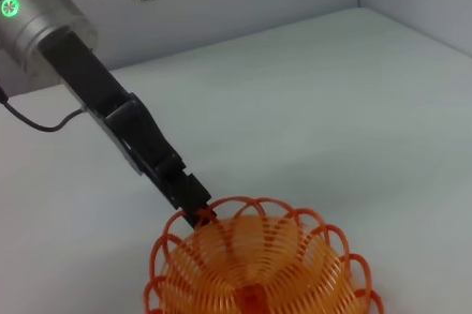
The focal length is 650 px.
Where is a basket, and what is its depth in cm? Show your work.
Pixel: (259, 311)
Endpoints: (144, 298), (380, 298)
Size in the image = 380 - 144 = 236 px
True size ≈ 15.0 cm
Distance = focal length · true size / size in the image = 650 · 15.0 / 236 = 41.3 cm
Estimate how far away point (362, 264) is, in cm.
40.5
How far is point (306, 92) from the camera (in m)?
0.692
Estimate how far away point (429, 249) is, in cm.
44.4
